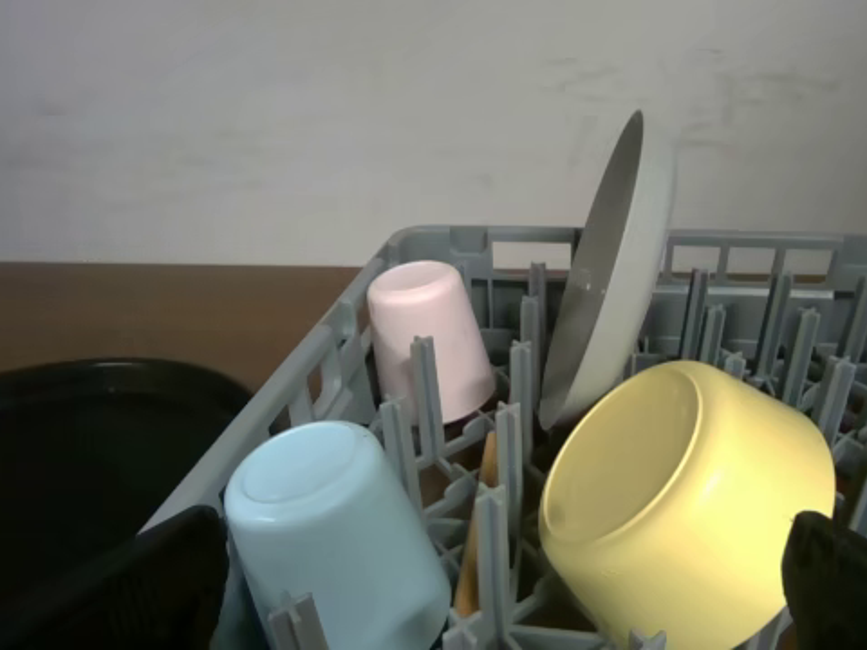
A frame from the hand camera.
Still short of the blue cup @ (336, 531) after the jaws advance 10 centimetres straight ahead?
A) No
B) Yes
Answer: A
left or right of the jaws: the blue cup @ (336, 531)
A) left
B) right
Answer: A
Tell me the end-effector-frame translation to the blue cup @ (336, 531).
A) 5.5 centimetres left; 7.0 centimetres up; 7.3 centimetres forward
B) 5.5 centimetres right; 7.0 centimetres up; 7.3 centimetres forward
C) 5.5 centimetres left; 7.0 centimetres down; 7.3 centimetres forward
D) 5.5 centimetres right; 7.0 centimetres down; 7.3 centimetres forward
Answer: C
